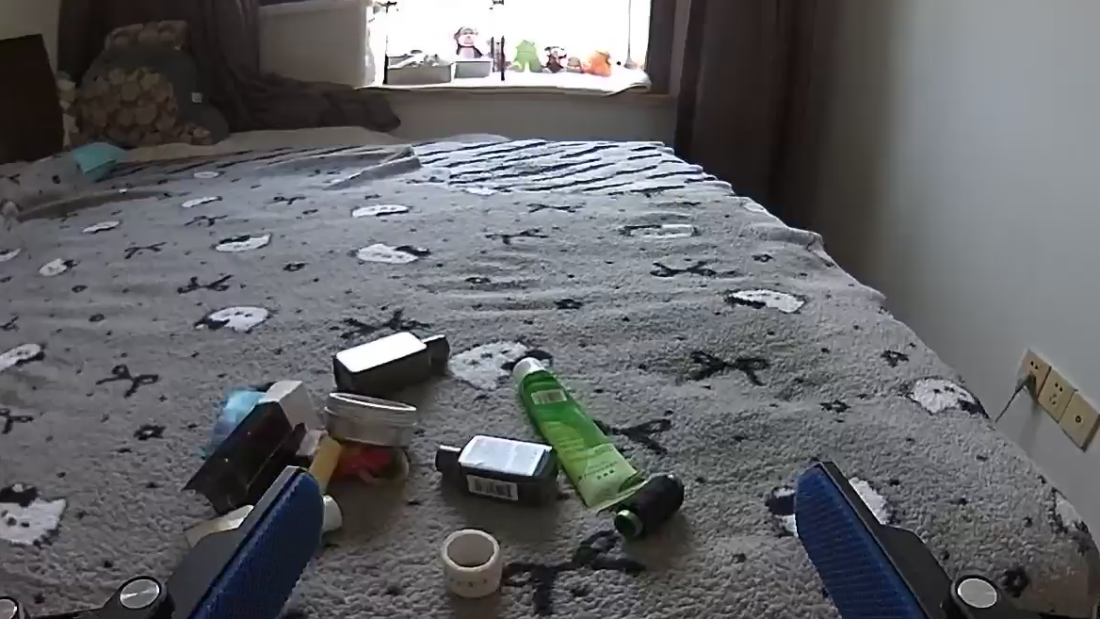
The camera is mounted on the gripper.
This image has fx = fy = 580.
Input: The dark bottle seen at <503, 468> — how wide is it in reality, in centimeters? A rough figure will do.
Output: 4 centimeters.
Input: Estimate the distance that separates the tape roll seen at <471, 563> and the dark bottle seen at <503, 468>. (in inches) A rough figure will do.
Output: 3 inches.
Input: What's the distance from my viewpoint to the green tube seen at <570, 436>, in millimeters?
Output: 429 millimeters.
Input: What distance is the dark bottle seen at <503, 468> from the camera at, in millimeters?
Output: 369 millimeters.
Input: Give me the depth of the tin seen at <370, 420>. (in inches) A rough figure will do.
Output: 15 inches.
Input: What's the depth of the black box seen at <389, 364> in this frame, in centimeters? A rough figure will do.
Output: 48 centimeters.
